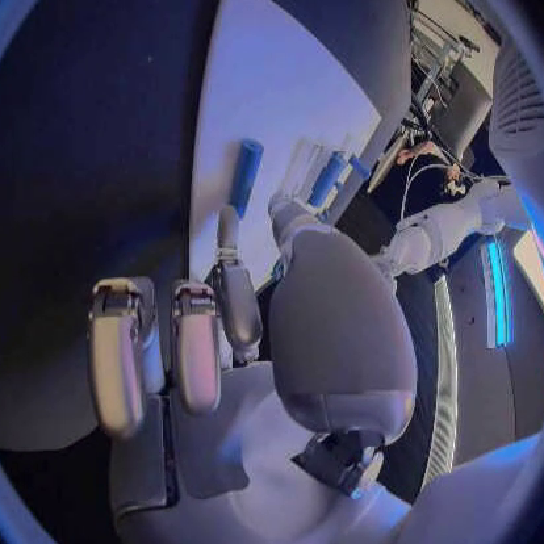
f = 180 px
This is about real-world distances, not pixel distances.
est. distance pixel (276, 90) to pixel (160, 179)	8.6 cm.
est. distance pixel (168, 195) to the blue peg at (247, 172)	5.2 cm.
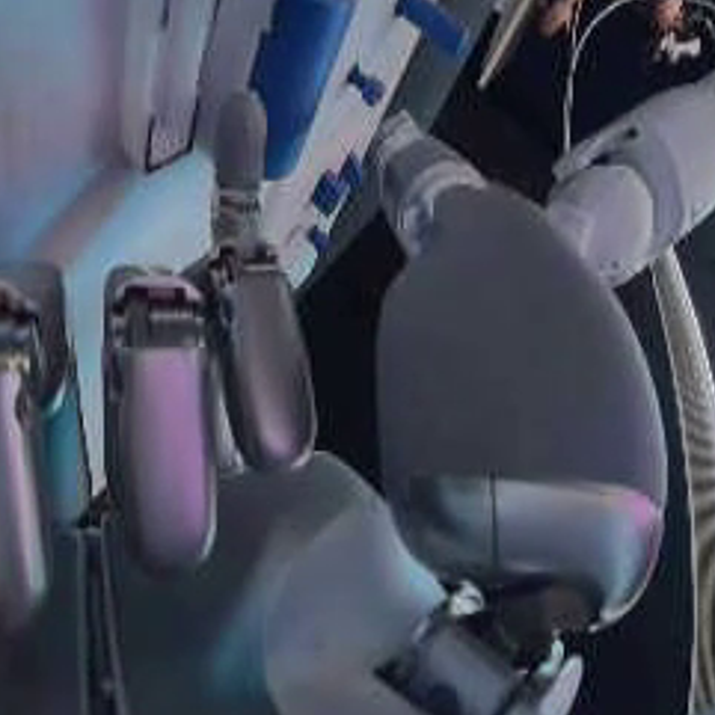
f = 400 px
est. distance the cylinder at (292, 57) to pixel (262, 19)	1.6 cm.
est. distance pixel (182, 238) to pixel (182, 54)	8.0 cm.
